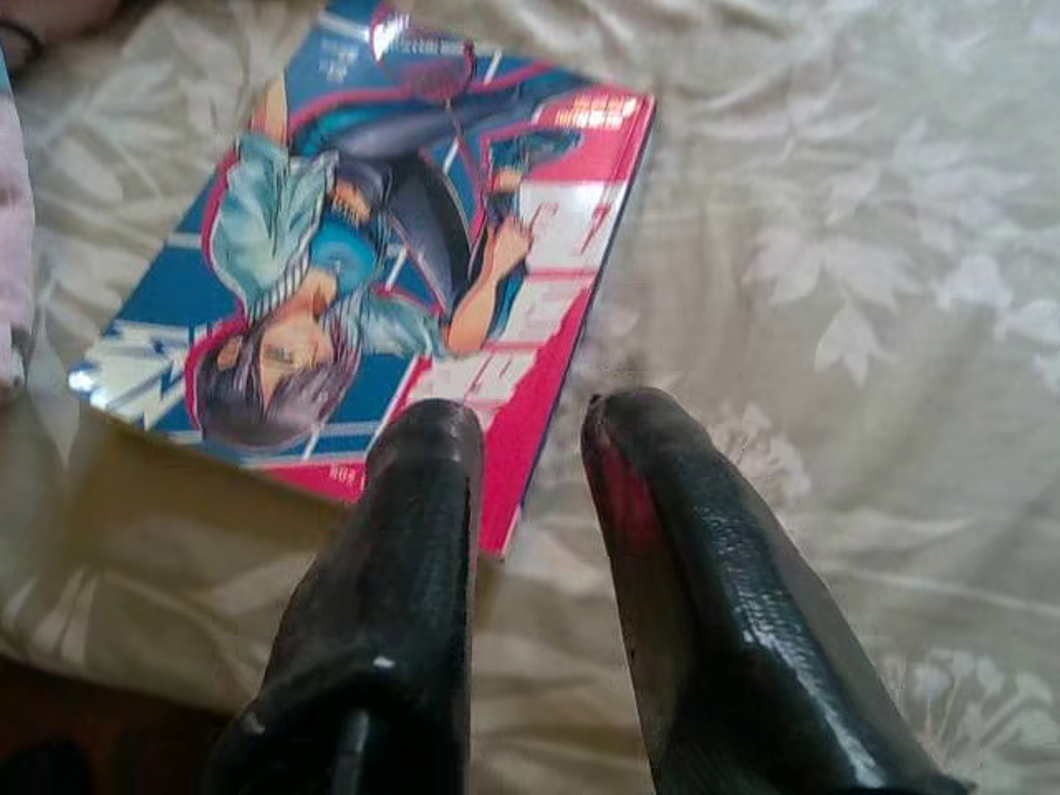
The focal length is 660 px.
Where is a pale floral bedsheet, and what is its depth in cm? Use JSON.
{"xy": [833, 274], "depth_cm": 26.8}
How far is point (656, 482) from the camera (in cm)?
7.1
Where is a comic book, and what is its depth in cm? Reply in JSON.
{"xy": [395, 244], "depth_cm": 24.8}
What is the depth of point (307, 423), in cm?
21.9
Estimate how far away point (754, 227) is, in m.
0.275
